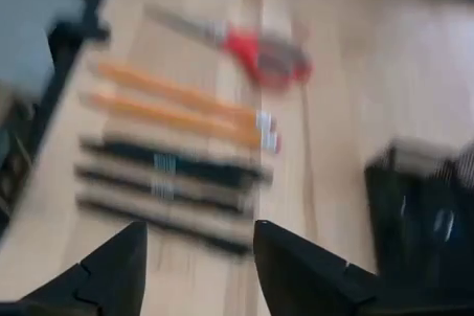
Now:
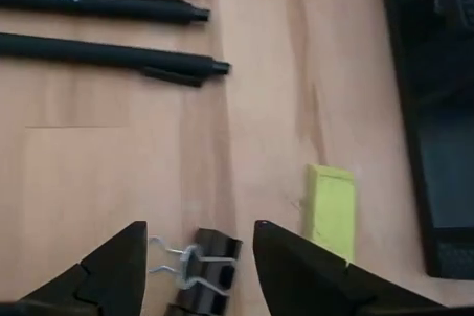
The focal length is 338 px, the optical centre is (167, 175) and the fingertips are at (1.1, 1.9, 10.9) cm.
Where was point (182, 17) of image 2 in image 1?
[236, 207]
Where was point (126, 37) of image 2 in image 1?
[199, 215]
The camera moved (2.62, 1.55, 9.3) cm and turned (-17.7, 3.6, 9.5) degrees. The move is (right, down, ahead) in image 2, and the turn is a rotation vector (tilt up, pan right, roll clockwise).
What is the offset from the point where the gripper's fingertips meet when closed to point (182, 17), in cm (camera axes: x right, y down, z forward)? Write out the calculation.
Match in image 1: (236, 207)
Lens distortion: small
With the camera's turn undone = (236, 207) rotated by (17.7, -3.6, -9.5) degrees = (211, 92)
Disparity in y = 92 - 17 = 75 px
Pixels from centre = 92 - 175 = -83 px
Depth = (focal length · move down - pixels from centre · move ahead) / disparity = (338 · 1.55 - (-83) · 9.3) / 75 = (523.9 - (-771.9)) / 75 = 1295.8 / 75 = 17.3 cm
Right of the camera = (x - centre x) · depth / focal length = (182 - 167) · 17.3 / 338 = 0.8 cm
Down from the camera = (y - centre y) · depth / focal length = (17 - 175) · 17.3 / 338 = -8.1 cm
From the fingertips = (right, down, depth) - fingertips = (0.8, -8.1, 17.3) - (1.1, 1.9, 10.9) = (-0.3, -10.0, 6.4) cm
Is that point where the fingertips would close? no
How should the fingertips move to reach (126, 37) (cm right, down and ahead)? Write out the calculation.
Match in image 1: (199, 215)
Lens distortion: small
With the camera's turn undone = (199, 215) rotated by (17.7, -3.6, -9.5) degrees = (175, 106)
Disparity in y = 106 - 37 = 69 px
Pixels from centre = 106 - 175 = -69 px
Depth = (focal length · move down - pixels from centre · move ahead) / disparity = (338 · 1.55 - (-69) · 9.3) / 69 = (523.9 - (-641.7)) / 69 = 1165.6 / 69 = 16.9 cm
Right of the camera = (x - centre x) · depth / focal length = (126 - 167) · 16.9 / 338 = -2.0 cm
Down from the camera = (y - centre y) · depth / focal length = (37 - 175) · 16.9 / 338 = -6.9 cm
From the fingertips = (right, down, depth) - fingertips = (-2.0, -6.9, 16.9) - (1.1, 1.9, 10.9) = (-3.1, -8.8, 6.0) cm
Is that point where the fingertips would close? no
